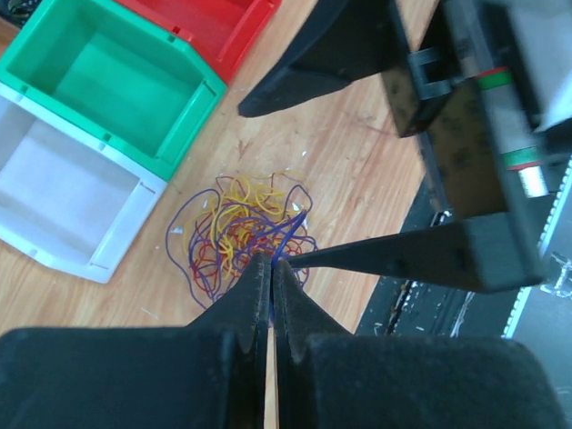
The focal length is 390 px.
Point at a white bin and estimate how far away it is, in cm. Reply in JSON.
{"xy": [18, 172], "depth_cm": 42.6}
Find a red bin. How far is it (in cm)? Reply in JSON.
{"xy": [219, 20], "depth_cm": 45.7}
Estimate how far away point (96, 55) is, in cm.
44.4
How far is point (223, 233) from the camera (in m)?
0.436
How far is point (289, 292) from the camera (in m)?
0.104
